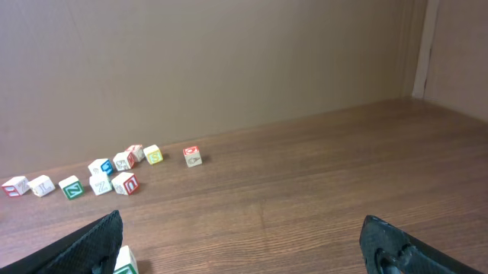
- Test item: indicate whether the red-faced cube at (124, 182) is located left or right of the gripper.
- Left
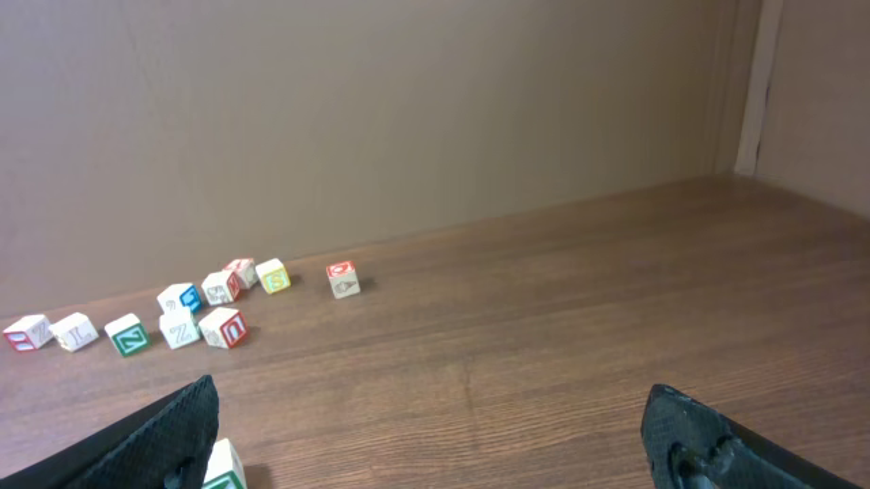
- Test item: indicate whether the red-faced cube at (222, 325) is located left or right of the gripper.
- Left
